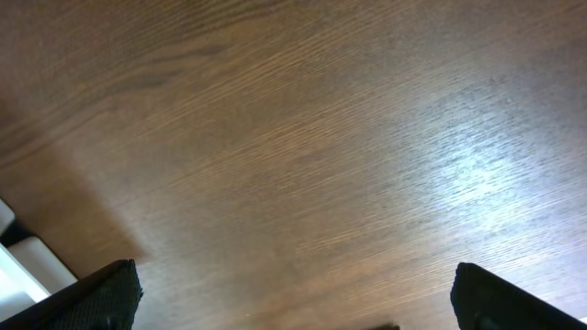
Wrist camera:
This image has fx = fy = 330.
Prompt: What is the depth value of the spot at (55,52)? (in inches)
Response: Around 9.2in.

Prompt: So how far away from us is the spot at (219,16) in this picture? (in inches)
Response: Depth: 8.7in.

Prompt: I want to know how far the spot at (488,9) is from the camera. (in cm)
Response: Somewhere near 21.1cm.

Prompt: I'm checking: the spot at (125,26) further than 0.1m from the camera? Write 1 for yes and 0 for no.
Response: 1

